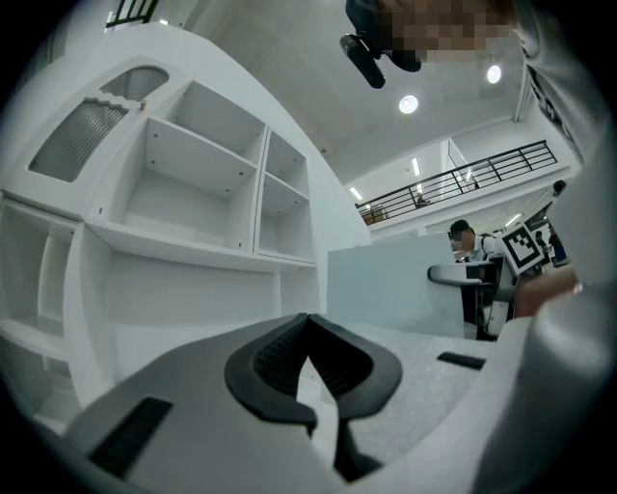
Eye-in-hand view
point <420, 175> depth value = 3673 mm
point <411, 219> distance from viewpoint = 3057 mm
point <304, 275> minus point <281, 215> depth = -156 mm
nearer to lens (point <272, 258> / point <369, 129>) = Point <272, 258>
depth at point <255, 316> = 594 mm
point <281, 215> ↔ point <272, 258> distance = 408 mm
